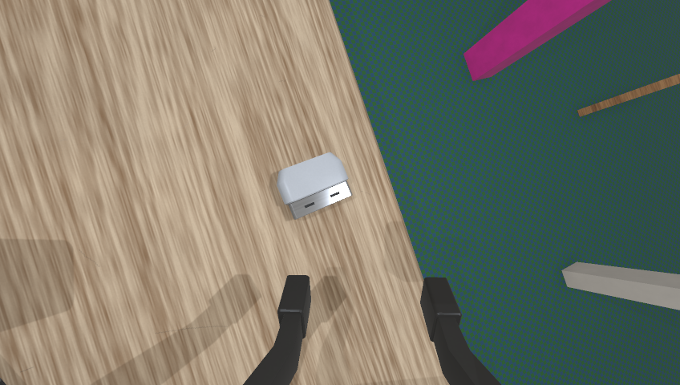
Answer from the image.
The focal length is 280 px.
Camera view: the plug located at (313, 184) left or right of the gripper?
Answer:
left
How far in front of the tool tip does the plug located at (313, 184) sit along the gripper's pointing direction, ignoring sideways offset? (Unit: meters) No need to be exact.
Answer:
around 0.05 meters
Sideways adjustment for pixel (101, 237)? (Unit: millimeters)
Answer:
119 millimeters left
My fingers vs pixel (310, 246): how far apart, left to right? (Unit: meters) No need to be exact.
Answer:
0.03 meters left
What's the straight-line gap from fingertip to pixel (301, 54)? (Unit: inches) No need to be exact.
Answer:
around 5 inches
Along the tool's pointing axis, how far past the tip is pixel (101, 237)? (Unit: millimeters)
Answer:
around 20 millimeters
